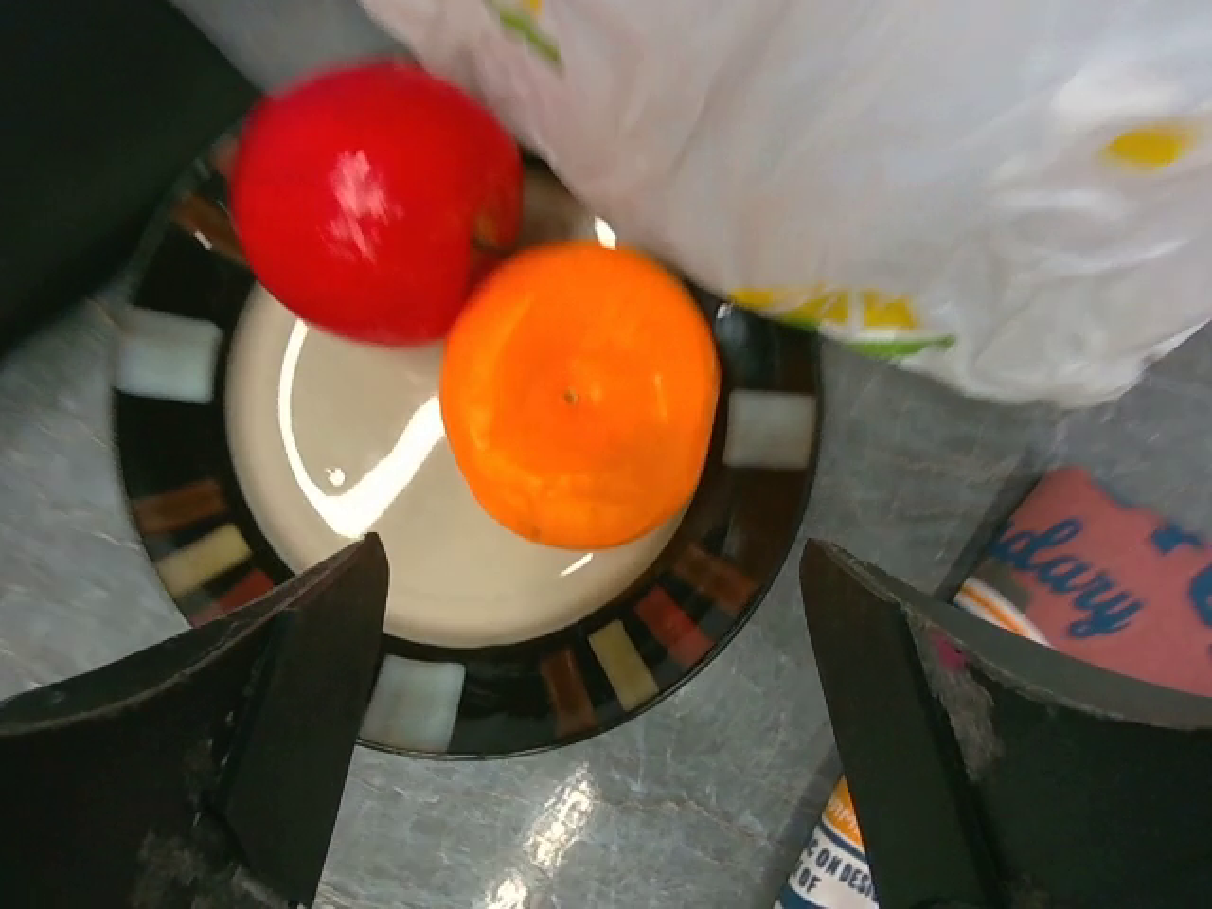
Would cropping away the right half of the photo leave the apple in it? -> Yes.
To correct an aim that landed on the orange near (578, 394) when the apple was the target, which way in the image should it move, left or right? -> Left.
